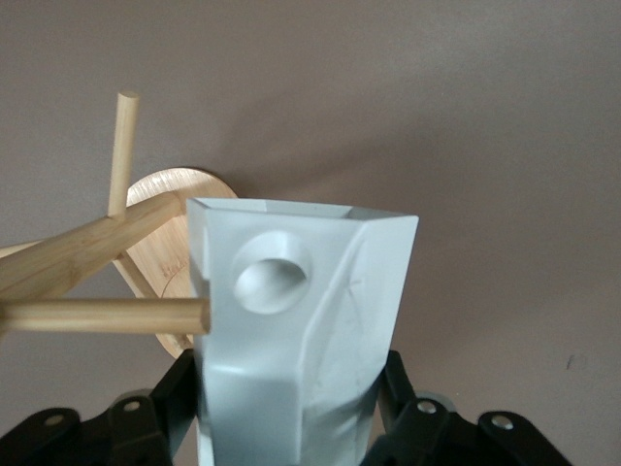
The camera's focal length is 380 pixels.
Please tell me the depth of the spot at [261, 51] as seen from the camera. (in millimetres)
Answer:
The spot at [261, 51] sits about 342 millimetres away.
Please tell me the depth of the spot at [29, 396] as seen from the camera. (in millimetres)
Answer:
The spot at [29, 396] sits about 396 millimetres away.
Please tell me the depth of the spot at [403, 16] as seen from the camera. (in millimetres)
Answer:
The spot at [403, 16] sits about 347 millimetres away.
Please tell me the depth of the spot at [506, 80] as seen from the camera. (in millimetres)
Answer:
The spot at [506, 80] sits about 370 millimetres away.
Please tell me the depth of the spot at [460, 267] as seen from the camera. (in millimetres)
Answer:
The spot at [460, 267] sits about 412 millimetres away.
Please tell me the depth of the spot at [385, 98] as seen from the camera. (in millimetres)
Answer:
The spot at [385, 98] sits about 363 millimetres away.
